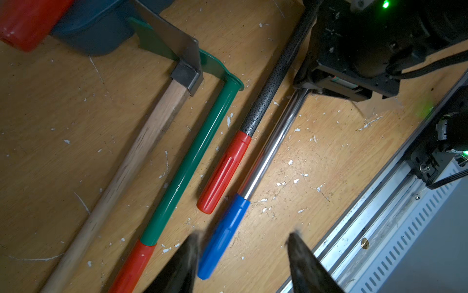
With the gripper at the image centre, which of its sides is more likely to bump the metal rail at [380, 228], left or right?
Right
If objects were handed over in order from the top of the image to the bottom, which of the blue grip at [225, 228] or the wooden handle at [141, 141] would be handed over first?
The wooden handle
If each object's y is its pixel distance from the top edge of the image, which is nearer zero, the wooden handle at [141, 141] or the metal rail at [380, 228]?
The wooden handle
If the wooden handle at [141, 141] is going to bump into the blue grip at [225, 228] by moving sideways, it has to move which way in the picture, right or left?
Right
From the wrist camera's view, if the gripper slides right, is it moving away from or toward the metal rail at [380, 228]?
Toward
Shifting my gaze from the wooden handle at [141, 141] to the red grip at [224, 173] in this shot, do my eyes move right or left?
Right
